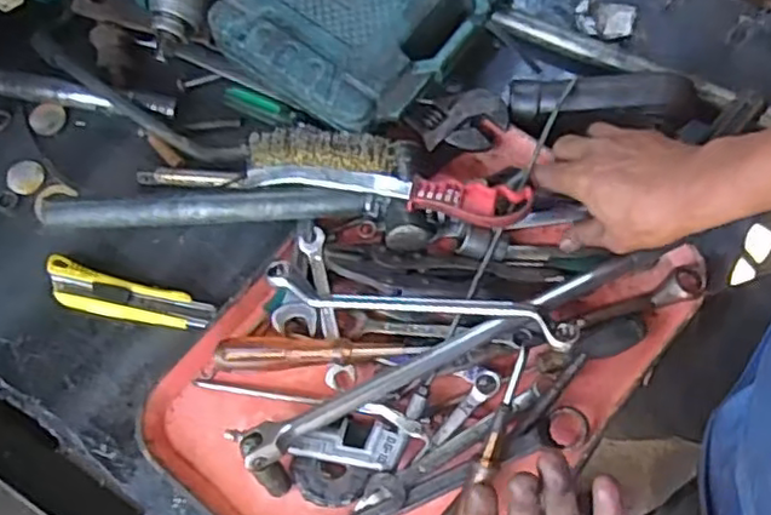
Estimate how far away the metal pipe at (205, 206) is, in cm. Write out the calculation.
Opposite edges: (36, 214), (372, 202)
True span parallel to the image plane: about 27.7 cm
Span in the image = sqrt((372 - 36)^2 + (214 - 202)^2) = 336 px
Focal length: about 740 px
Distance = focal length * true span / span in the image = 740 * 27.7 / 336 = 61.0 cm
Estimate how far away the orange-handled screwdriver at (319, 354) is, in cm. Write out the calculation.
Opposite edges: (213, 352), (422, 352)
True span parallel to the image plane: about 16.8 cm
Span in the image = 422 - 213 = 209 px
Distance = focal length * true span / span in the image = 740 * 16.8 / 209 = 59.5 cm
